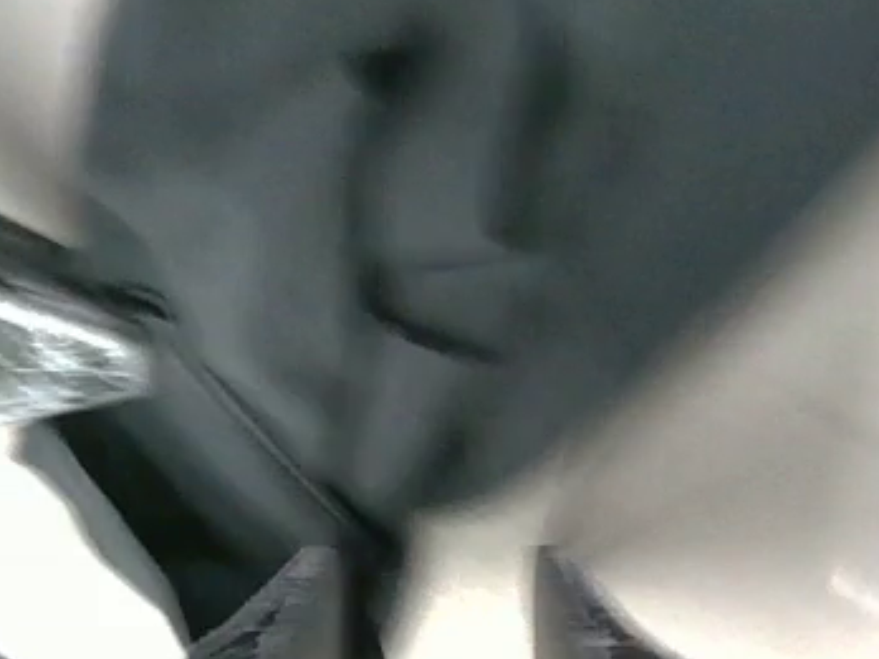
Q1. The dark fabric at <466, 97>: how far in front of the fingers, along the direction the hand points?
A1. 27 mm

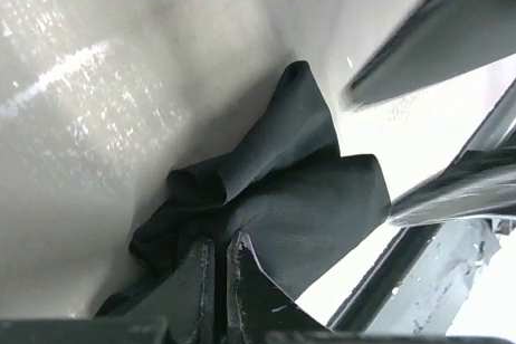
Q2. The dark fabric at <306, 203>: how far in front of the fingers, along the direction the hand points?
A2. 14 mm

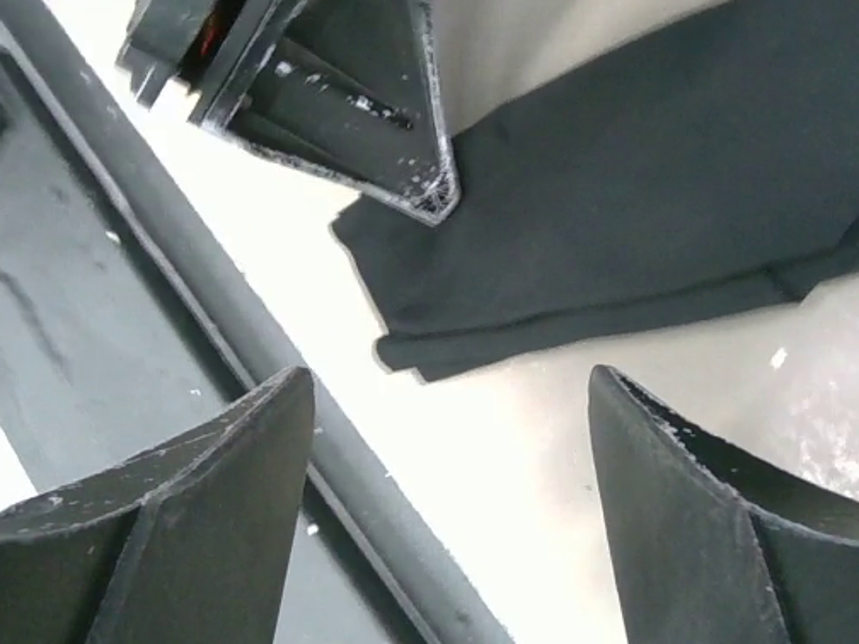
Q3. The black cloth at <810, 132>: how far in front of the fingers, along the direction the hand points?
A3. 66 mm

